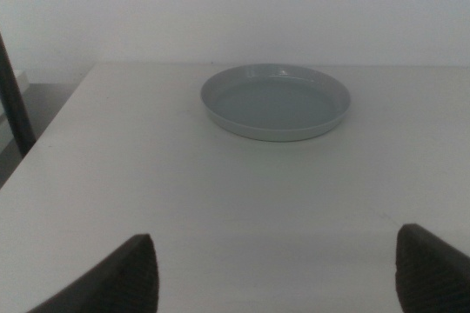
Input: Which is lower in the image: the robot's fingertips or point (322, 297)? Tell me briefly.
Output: In the image, point (322, 297) appears lower than the robot's fingertips.
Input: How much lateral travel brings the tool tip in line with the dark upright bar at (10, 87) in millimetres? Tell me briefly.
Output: Best guess: 254 mm left.
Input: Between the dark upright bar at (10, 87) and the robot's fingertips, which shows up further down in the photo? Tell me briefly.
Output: In the photo, the robot's fingertips appear further down.
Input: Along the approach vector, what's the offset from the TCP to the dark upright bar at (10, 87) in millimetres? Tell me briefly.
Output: 285 mm in the pointing direction.
